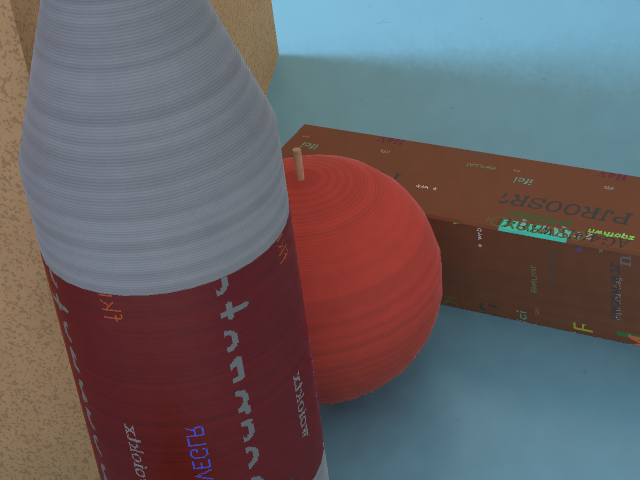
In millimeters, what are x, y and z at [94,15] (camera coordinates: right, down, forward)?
(-46, -46, 292)

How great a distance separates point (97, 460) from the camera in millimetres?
364

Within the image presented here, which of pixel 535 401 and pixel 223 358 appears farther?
pixel 535 401

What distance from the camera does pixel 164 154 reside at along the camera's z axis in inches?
11.81

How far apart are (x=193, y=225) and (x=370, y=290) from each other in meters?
0.114

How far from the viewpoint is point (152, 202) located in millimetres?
302

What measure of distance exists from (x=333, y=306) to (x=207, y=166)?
114 mm

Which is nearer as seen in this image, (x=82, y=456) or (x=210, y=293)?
(x=210, y=293)

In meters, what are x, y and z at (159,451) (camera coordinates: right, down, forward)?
(-0.039, 0.051, 0.341)

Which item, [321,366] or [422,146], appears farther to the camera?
[422,146]

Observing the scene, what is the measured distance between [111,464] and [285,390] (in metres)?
0.048

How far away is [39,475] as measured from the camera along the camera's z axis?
1.373ft

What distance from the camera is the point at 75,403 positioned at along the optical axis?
0.400 m

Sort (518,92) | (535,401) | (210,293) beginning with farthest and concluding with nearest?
(518,92) > (535,401) > (210,293)

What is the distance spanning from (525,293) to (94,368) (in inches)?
7.19

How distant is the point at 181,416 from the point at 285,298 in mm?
37

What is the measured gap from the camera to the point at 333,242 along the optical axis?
0.411m

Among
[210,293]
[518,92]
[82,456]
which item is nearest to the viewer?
[210,293]

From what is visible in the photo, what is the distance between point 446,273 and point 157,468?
166 millimetres

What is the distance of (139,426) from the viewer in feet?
1.110

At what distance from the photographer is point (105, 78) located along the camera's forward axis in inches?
11.63

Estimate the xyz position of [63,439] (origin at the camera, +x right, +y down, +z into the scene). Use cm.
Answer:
(-7.4, 5.7, 40.9)

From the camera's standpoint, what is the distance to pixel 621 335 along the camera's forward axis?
461mm
